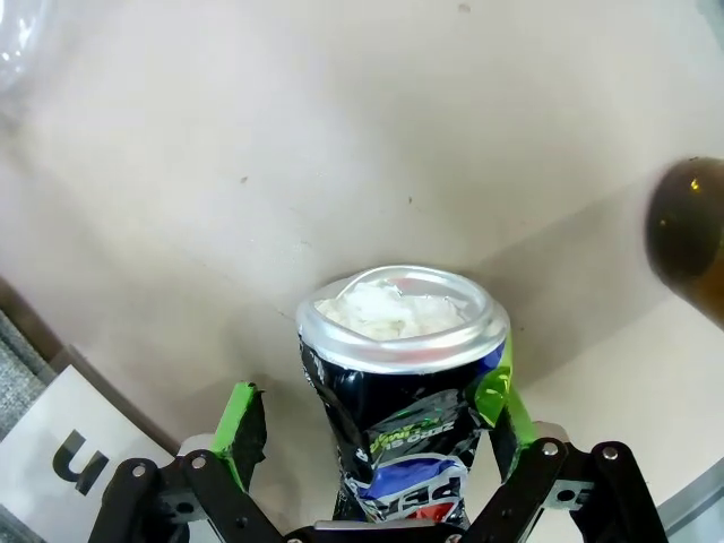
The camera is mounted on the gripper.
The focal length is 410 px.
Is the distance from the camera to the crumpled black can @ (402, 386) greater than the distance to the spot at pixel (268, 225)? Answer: no
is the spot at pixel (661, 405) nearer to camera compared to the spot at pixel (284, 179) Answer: no
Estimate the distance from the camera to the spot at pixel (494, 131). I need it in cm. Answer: 11.6 cm
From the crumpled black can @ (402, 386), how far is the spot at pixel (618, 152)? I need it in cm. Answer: 10.6 cm
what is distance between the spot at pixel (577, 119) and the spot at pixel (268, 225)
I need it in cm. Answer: 10.7 cm
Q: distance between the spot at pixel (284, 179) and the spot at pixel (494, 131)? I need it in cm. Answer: 6.7 cm
